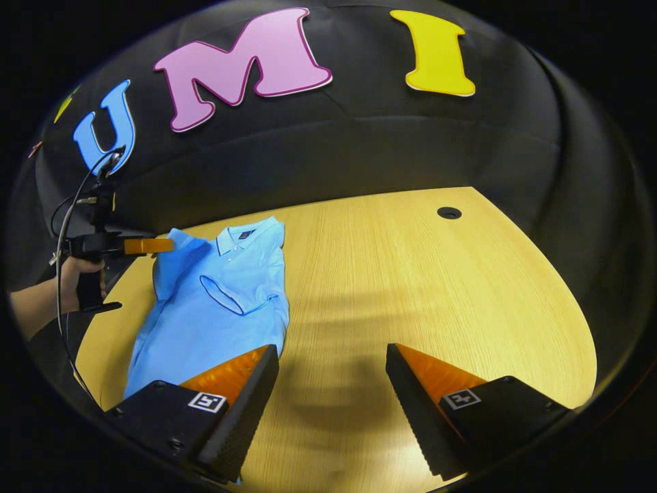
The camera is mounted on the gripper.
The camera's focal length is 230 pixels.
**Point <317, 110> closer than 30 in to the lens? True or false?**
True

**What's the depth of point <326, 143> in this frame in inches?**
Depth: 16.8 in.

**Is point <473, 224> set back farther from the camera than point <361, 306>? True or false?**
True

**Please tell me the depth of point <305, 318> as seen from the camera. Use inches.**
About 11.1 in from the camera.

